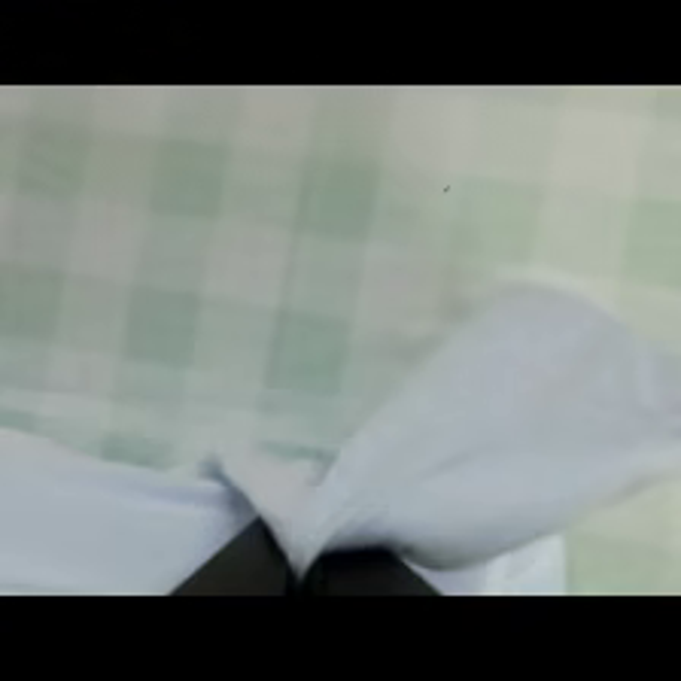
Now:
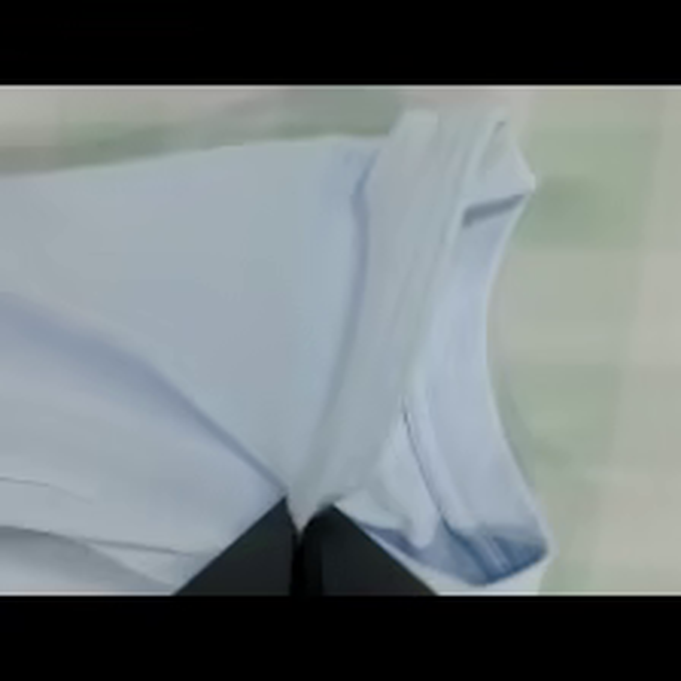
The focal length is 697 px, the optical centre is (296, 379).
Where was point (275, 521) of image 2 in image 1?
on the gripper
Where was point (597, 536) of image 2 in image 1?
out of view
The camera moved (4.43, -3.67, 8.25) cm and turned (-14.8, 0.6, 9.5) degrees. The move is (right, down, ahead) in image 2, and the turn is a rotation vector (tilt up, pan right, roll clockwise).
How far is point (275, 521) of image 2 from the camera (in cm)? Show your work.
In image 1: it moves with the camera, so can't triangulate
Depth ≈ 17.3 cm
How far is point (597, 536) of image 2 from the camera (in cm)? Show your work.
In image 1: out of view, so can't triangulate
Depth ≈ 25.2 cm
